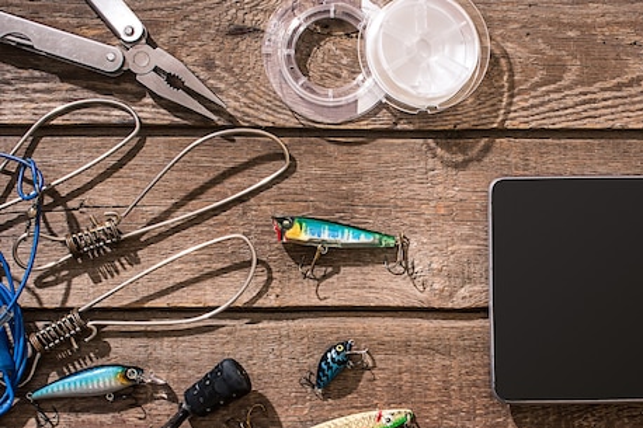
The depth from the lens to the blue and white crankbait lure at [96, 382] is 75.1 cm.
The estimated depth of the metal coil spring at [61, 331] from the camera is 75.8 cm.
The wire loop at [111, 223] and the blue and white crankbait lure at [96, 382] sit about 8.6 cm from each other.
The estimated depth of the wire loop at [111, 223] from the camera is 76.3 cm.
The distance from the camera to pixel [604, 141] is 77.8 cm.
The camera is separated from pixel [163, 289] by 77.1 cm.
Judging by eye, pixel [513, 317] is 76.0 cm from the camera.
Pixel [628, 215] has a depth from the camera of 76.4 cm.
